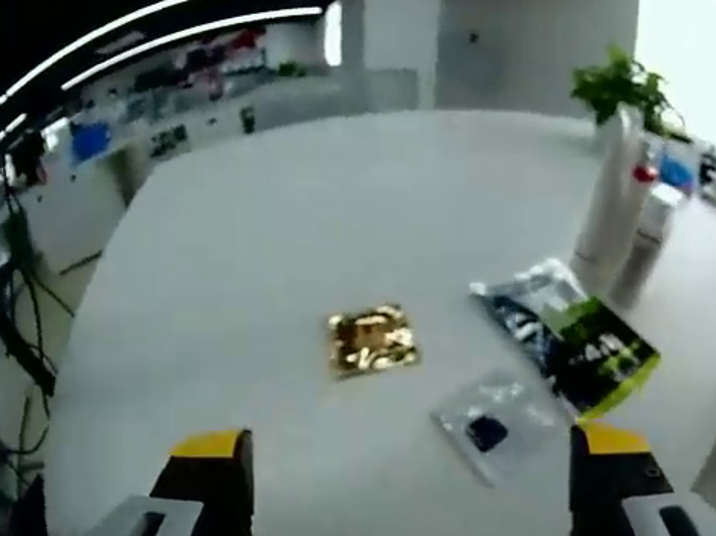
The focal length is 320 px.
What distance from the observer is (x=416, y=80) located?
5.706ft

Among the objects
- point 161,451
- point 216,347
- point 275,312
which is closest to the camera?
point 161,451

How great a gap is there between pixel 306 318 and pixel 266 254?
0.394 feet

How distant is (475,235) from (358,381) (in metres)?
0.228

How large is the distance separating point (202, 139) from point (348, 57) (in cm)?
144.2

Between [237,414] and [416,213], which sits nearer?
[237,414]

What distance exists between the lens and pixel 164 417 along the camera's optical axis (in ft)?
0.645

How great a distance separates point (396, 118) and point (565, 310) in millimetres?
886

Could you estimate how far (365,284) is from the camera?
30.2 centimetres

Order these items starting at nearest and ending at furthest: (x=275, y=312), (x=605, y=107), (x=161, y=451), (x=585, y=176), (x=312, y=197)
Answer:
(x=161, y=451)
(x=275, y=312)
(x=312, y=197)
(x=585, y=176)
(x=605, y=107)

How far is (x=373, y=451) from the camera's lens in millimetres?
174

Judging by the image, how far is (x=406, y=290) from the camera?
0.949 feet

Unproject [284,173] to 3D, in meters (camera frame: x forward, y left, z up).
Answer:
(0.574, 0.138, 0.175)

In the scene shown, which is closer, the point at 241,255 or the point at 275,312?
the point at 275,312

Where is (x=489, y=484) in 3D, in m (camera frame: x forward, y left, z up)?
(0.145, -0.073, -0.125)

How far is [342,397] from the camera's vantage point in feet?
0.680

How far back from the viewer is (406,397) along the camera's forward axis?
0.202 meters

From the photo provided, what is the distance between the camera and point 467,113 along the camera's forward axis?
1.054 m

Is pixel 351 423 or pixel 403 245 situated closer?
pixel 351 423

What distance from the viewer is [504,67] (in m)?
2.295

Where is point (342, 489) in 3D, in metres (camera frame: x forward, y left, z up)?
(0.155, 0.013, -0.126)

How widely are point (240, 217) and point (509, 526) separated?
460mm

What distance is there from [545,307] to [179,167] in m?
0.889
